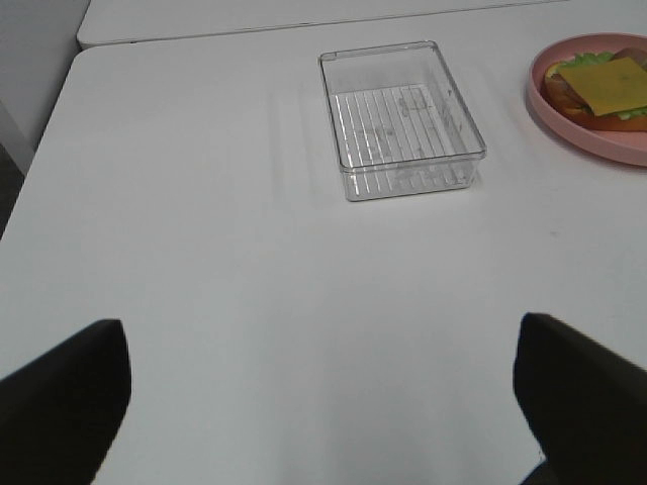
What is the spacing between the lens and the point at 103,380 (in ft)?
0.349

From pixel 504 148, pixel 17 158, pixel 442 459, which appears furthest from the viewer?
pixel 17 158

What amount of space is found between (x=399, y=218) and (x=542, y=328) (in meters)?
0.358

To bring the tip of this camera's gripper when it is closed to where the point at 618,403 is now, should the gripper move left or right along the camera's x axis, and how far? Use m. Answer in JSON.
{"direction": "right", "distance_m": 0.050}

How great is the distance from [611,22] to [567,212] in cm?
35.8

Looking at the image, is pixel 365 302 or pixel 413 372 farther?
pixel 365 302

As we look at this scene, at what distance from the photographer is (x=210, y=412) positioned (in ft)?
1.171

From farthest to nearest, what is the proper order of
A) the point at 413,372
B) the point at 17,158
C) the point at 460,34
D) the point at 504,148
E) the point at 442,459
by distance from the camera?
the point at 460,34
the point at 17,158
the point at 504,148
the point at 413,372
the point at 442,459

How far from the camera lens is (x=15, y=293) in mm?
431

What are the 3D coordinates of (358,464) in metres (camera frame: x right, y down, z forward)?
(0.024, 0.160, 0.330)

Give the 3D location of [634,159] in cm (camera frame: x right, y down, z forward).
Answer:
(29.6, -5.8, 47.6)

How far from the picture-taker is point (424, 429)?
13.45 inches

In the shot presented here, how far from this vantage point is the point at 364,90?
0.596 m

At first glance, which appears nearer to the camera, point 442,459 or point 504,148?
point 442,459

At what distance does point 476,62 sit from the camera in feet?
2.039

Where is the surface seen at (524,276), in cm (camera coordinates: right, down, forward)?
(16.9, 4.7, 41.7)

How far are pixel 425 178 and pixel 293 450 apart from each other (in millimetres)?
262

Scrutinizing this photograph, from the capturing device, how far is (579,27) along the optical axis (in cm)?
65.7

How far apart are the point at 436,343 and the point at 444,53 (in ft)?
1.331

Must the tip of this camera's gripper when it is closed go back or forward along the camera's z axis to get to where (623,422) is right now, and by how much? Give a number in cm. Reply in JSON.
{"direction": "back", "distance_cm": 3.7}

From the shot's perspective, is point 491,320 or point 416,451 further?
point 491,320

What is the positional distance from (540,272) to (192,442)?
30.2cm

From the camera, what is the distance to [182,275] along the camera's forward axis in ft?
1.427

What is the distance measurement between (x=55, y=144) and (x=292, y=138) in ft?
0.864

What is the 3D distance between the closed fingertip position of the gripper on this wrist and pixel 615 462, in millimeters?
62

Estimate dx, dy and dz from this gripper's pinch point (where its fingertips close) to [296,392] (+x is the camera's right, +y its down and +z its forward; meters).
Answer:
(-0.018, 0.093, 0.242)

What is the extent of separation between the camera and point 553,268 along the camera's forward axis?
42.1 cm
